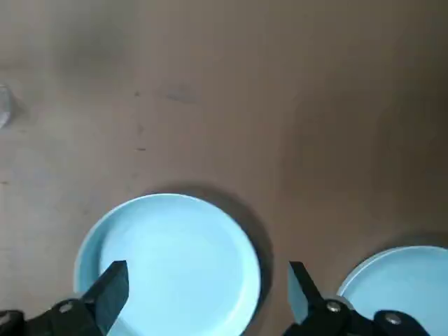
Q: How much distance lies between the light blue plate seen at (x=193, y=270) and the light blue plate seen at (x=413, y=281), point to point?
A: Estimated: 0.244 metres.
